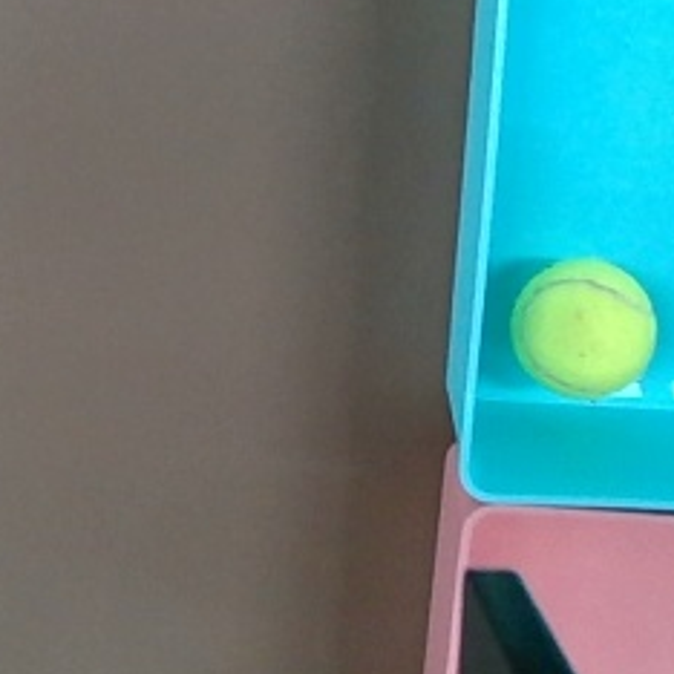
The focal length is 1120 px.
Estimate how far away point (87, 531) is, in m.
0.593
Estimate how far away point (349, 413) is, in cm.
57.6
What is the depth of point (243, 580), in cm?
59.4
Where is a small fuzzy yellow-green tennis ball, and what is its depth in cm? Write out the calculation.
Pixel: (586, 326)
Opposite edges: (511, 329), (655, 329)
Span in pixels = 655 - 511 = 144 px
Real span ≈ 6.4 cm
Depth = focal length × real span / span in pixels = 1120 × 6.4 / 144 = 49.8 cm
